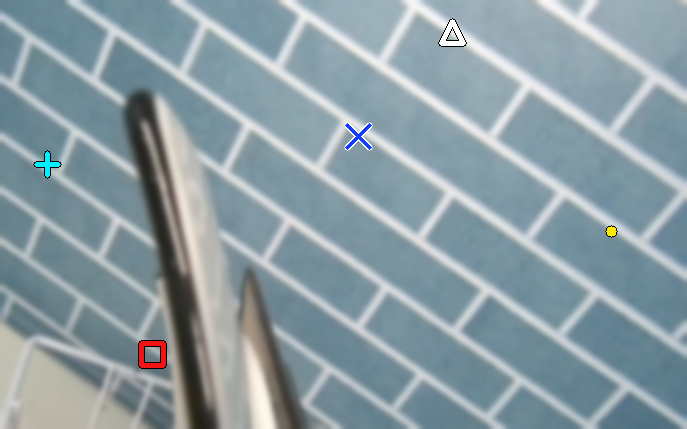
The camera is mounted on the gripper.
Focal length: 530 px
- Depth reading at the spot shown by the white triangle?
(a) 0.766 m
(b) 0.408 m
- b
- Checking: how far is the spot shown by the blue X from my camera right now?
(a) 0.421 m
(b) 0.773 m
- a
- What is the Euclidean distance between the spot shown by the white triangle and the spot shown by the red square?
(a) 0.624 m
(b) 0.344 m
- b
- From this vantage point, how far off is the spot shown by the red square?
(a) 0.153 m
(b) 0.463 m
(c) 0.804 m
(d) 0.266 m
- b
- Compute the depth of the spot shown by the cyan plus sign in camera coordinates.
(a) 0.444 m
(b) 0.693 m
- a
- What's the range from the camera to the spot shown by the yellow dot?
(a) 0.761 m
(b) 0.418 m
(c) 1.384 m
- b
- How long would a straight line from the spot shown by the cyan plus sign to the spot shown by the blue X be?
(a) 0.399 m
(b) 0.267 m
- b
